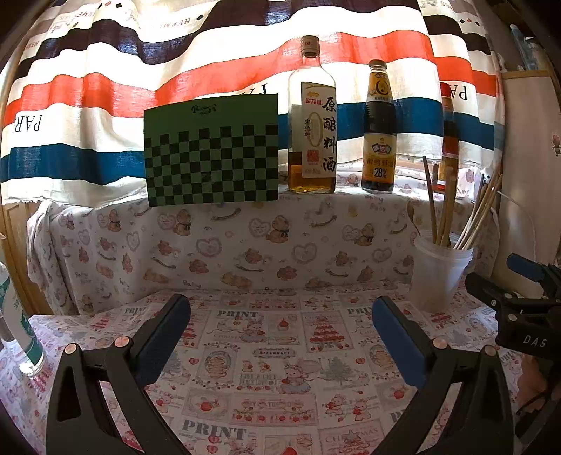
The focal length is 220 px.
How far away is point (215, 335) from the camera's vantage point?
0.23 metres

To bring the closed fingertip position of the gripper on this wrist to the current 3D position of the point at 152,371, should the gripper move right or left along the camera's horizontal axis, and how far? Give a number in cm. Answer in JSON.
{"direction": "left", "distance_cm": 5.0}

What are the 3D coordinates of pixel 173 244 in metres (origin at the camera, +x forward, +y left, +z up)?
(0.284, 0.153, -0.015)

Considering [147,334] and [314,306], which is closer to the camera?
[147,334]

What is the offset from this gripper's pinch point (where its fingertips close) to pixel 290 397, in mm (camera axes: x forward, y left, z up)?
(22, -11, -112)

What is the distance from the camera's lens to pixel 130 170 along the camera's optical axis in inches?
11.37

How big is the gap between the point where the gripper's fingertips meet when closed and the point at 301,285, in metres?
0.20

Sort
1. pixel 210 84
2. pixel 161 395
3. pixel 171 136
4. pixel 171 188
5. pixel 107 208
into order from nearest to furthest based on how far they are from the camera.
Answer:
pixel 161 395, pixel 171 136, pixel 171 188, pixel 107 208, pixel 210 84

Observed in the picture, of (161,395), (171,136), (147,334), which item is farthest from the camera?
(171,136)

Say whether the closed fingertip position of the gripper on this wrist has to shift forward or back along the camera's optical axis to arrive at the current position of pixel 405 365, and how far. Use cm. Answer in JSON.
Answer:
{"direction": "back", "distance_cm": 6.8}

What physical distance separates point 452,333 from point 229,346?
0.946 feet

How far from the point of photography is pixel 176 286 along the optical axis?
1.016ft

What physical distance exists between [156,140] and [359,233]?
0.31 metres

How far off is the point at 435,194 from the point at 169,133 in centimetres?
46.9

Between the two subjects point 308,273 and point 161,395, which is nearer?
point 161,395

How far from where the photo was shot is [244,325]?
251 millimetres

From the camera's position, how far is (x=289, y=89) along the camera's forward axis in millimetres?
264

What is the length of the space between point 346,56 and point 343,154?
0.613ft

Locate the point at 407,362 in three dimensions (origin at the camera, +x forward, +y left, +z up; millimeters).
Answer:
(62, -51, -51)

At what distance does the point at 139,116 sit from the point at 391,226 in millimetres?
458

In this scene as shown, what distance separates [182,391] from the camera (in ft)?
0.48

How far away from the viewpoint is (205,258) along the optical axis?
0.29m

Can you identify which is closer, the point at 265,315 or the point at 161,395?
the point at 161,395

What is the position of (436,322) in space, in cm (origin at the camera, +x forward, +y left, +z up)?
(22.2, -21.8, -12.4)

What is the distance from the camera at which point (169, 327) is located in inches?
3.16

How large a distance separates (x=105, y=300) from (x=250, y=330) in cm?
32.4

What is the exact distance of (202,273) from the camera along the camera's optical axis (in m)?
0.30
